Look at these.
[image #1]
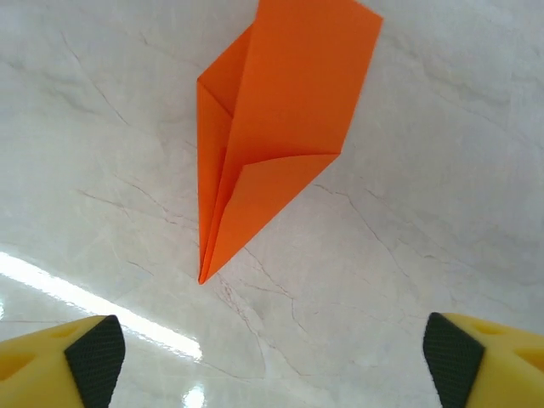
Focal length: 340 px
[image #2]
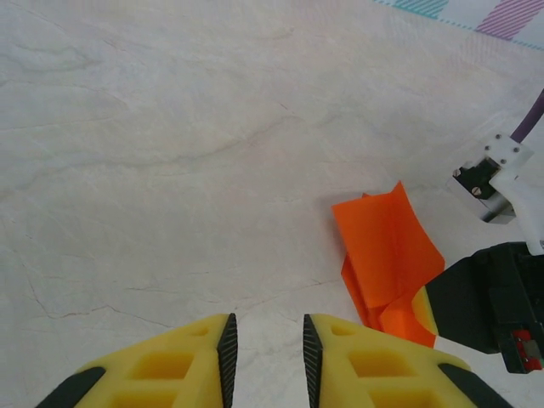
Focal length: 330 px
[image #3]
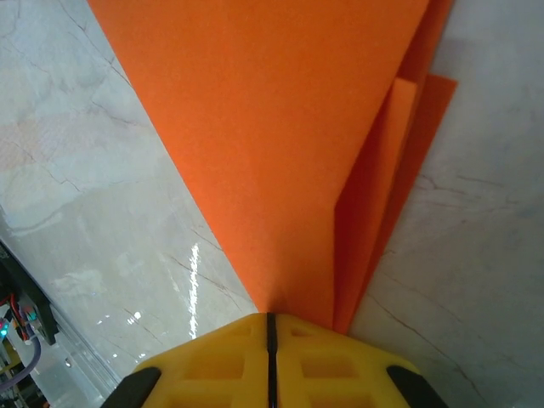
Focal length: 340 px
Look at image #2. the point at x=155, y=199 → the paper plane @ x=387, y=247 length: 20.9 cm
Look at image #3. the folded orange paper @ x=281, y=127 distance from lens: 6.6 cm
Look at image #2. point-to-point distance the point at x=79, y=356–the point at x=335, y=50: 42.8 cm
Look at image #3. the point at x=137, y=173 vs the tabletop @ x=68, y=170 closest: the point at x=137, y=173
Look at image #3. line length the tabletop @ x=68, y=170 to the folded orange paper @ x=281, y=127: 12.7 cm
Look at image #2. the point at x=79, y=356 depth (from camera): 21.6 cm
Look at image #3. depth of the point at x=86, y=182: 14.4 cm
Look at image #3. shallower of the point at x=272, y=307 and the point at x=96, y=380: the point at x=272, y=307
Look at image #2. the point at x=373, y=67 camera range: 44.3 cm
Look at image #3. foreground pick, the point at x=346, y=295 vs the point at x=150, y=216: the point at x=346, y=295
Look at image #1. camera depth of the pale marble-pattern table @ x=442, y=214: 27.7 cm
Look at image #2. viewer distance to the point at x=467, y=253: 35.1 cm
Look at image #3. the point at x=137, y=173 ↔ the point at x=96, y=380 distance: 27.3 cm
